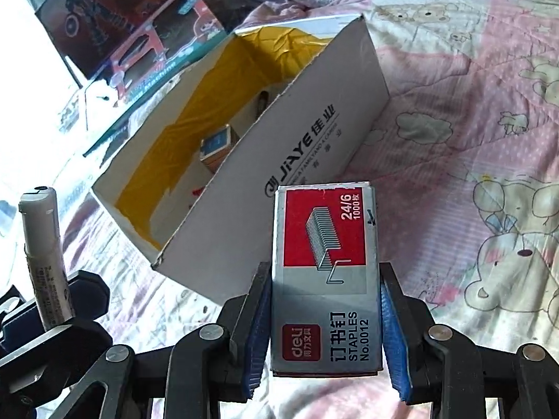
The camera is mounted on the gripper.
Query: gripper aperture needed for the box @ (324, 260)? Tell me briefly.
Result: I'd say 3.6 cm.
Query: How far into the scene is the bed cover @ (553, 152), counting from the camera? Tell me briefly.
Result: I'd say 25.1 cm.
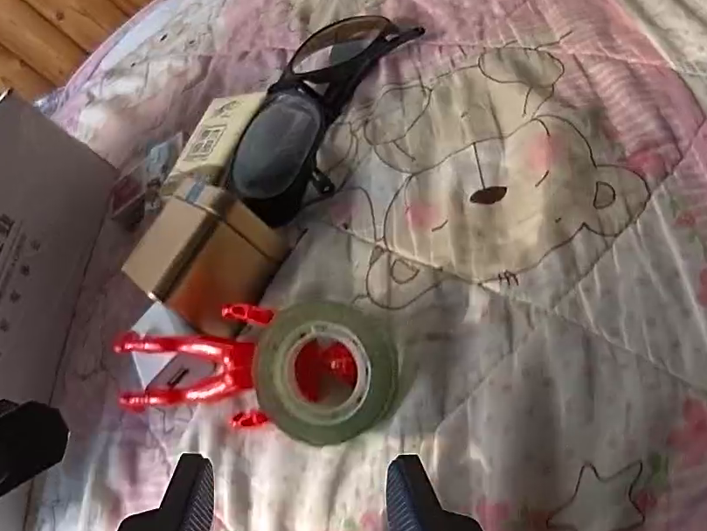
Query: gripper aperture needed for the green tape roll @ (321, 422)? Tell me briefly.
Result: I'd say 4.9 cm.
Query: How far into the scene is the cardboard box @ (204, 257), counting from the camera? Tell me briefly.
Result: I'd say 21.4 cm.
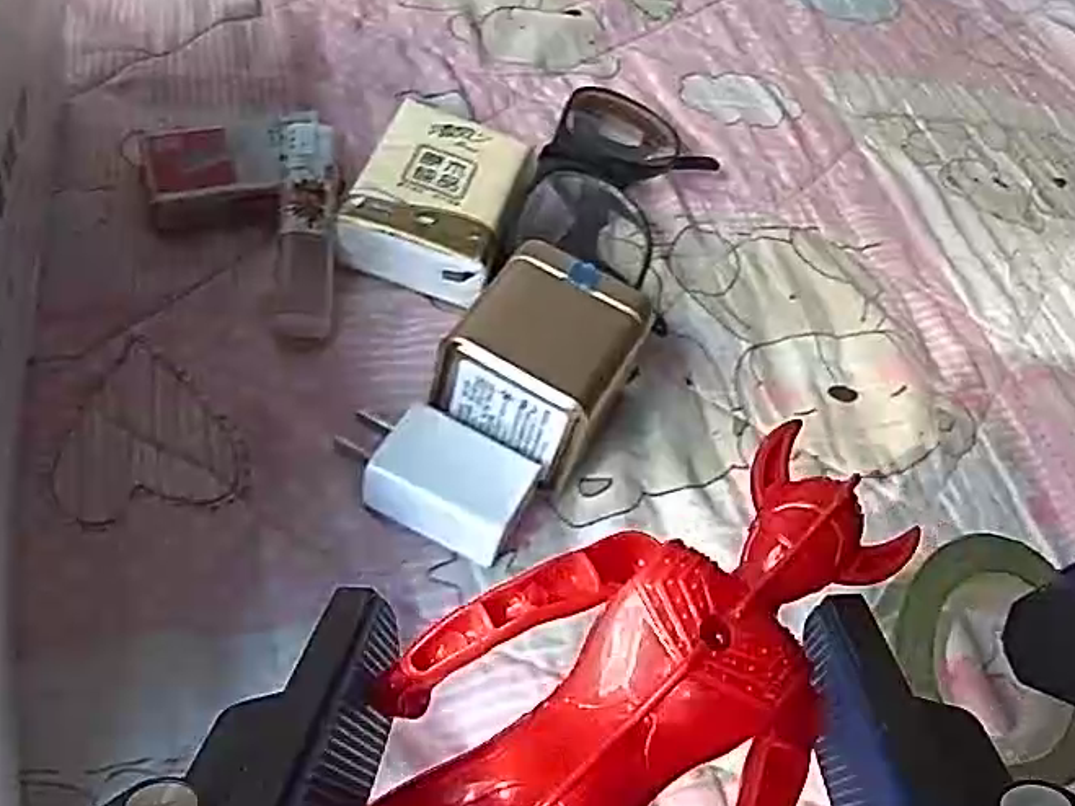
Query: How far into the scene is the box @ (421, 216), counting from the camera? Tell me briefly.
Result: I'd say 33.4 cm.
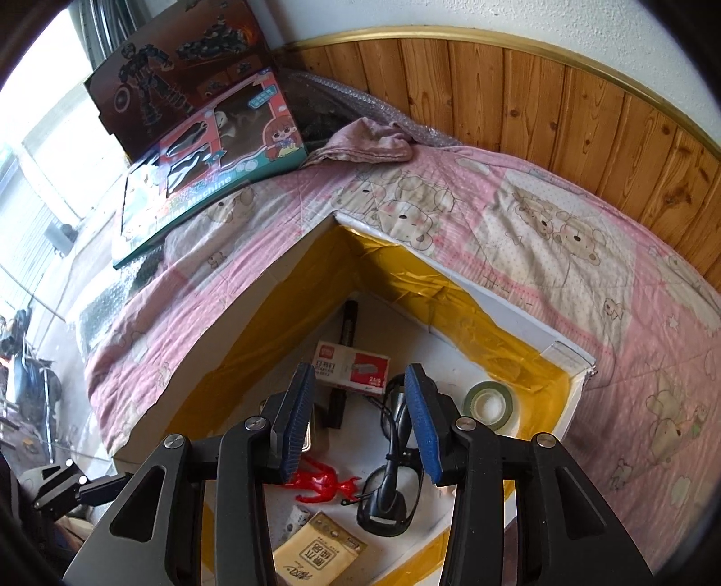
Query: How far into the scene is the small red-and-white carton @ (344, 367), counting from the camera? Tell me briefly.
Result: I'd say 24.7 cm.
